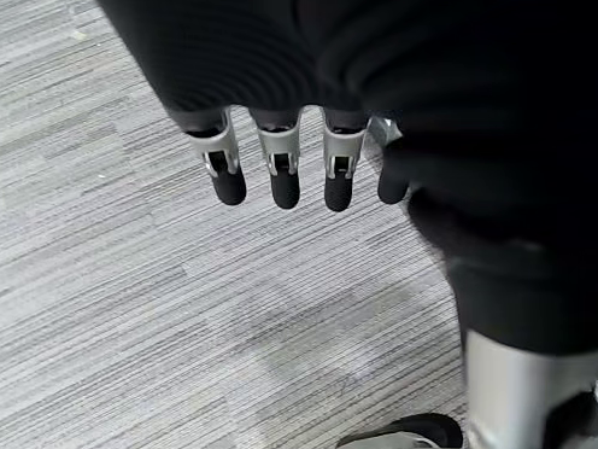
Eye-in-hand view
Of the spot at pixel 77,12 and the spot at pixel 281,198, the one sitting further away is the spot at pixel 77,12.
Between the spot at pixel 46,246 and the spot at pixel 394,221, the distance is 68.6 cm.
In camera coordinates, the spot at pixel 423,328 has a depth of 62.3 cm.
Looking at the spot at pixel 46,246 and the spot at pixel 241,91, the camera sits closer to the spot at pixel 241,91.
